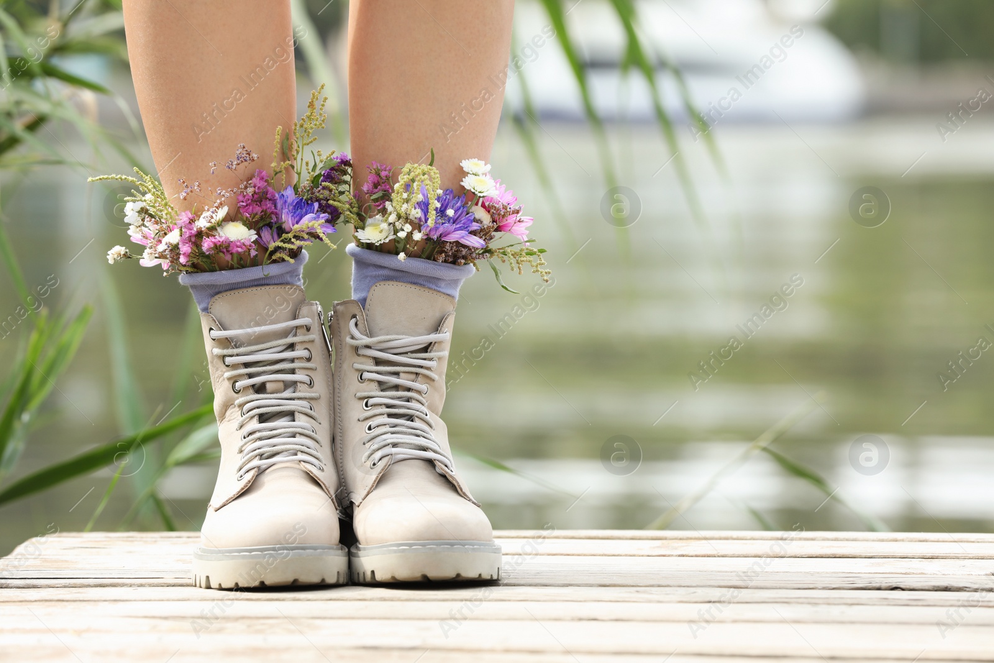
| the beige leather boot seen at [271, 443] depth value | 1096 millimeters |
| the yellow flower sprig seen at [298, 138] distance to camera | 1123 millimeters |
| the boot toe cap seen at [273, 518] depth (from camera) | 1036 millimeters |
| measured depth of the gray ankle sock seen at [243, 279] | 1108 millimeters |
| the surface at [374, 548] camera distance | 1045 millimeters |
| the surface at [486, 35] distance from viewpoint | 1131 millimeters |
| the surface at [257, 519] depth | 1040 millimeters |
